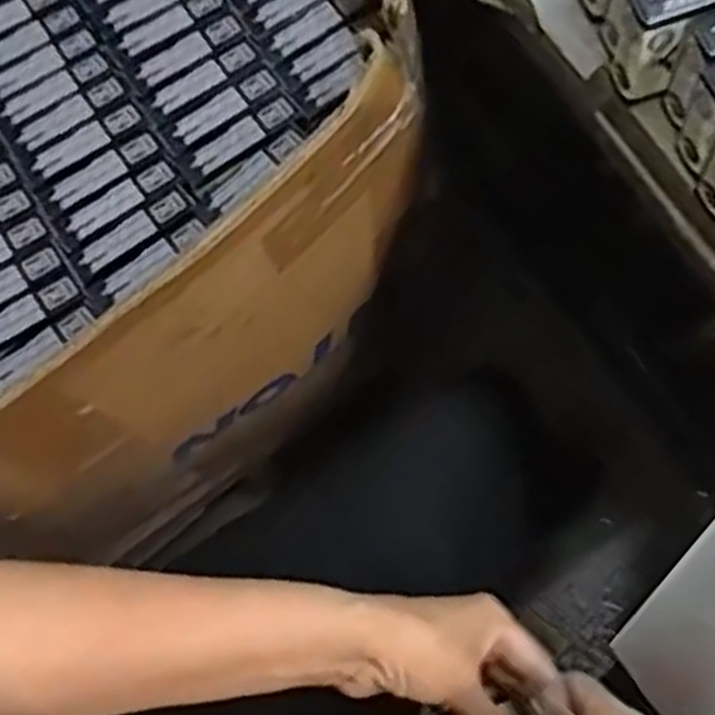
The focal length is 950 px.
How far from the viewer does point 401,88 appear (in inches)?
19.99

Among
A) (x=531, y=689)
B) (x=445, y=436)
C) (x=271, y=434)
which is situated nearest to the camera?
(x=531, y=689)

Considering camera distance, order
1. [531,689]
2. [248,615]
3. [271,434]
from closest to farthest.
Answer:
[248,615] < [531,689] < [271,434]

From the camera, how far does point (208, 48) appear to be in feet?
1.816

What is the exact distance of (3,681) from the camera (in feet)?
1.311

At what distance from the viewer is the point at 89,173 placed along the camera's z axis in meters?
0.536

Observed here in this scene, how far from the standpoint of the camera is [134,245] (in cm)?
52.2

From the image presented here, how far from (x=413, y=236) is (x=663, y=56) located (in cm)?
57.8

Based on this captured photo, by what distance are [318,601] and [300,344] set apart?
250mm

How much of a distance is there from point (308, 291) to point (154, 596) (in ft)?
0.745

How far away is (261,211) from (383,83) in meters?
0.092

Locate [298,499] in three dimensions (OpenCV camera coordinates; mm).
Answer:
(-40, 99, 662)

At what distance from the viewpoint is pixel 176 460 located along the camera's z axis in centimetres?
72.1

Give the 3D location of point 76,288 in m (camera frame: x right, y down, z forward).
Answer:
(-0.143, -0.034, 0.517)

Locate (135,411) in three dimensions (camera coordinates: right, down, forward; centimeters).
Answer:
(-12.4, 3.2, 55.9)

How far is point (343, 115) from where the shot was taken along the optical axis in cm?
47.1

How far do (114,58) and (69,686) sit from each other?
1.107 ft

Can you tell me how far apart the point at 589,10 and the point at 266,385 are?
36.2 cm

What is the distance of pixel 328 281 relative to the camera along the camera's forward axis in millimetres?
613

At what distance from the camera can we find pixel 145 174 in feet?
1.754

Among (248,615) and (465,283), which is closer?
(248,615)

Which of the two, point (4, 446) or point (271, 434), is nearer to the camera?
point (4, 446)
